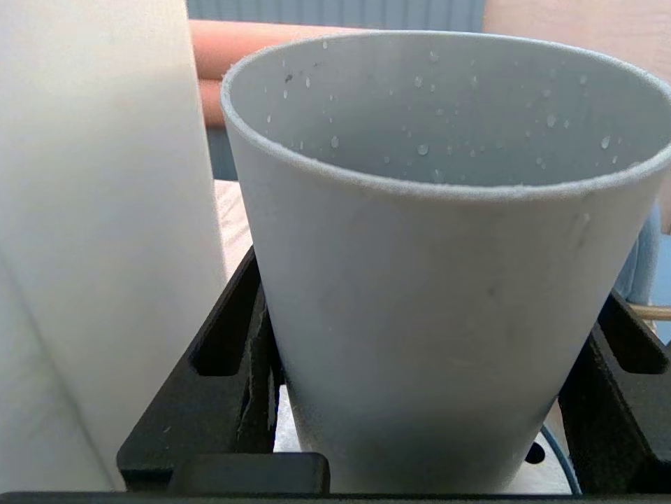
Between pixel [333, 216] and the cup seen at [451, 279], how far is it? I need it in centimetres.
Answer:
1.8 cm
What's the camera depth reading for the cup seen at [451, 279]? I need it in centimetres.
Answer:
6.1 cm
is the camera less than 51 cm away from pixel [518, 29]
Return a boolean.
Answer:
false
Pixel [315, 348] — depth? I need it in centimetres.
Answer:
8.2 cm
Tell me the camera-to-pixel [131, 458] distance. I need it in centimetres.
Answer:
7.3 cm
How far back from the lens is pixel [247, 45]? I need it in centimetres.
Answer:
96.5 cm
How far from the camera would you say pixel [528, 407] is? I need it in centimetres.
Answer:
8.3 cm
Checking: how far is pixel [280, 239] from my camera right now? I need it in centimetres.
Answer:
7.1 cm
